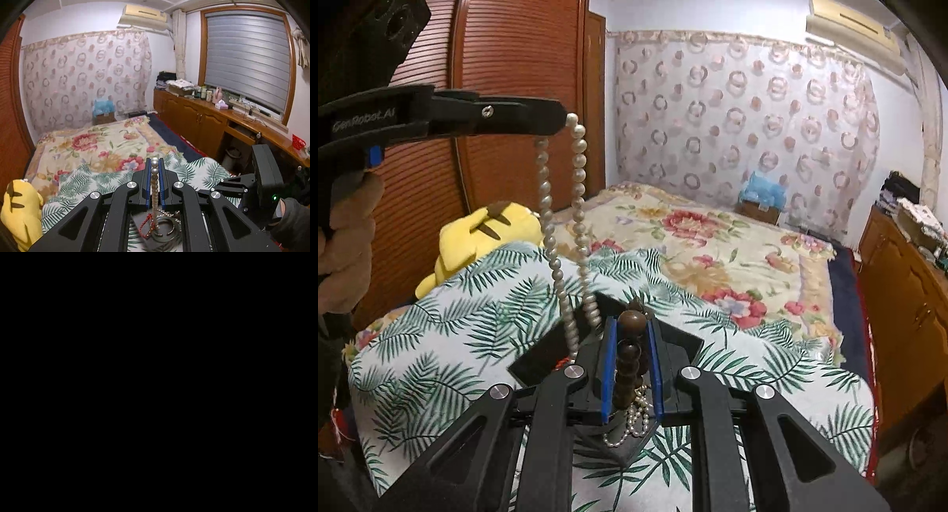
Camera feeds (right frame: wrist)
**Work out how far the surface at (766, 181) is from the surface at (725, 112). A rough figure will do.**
That's roughly 64 cm.

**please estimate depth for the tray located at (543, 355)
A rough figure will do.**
I'd estimate 21 cm.

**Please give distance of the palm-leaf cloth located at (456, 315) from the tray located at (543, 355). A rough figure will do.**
approx 20 cm

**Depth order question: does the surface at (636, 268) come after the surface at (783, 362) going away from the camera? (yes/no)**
yes

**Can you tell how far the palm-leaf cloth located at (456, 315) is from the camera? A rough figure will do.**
Depth: 29 cm.

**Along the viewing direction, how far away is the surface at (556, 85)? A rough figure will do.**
Close to 91 cm.

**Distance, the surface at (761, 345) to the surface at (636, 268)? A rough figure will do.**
That's roughly 48 cm.

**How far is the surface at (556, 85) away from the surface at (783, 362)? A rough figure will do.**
Approximately 133 cm.

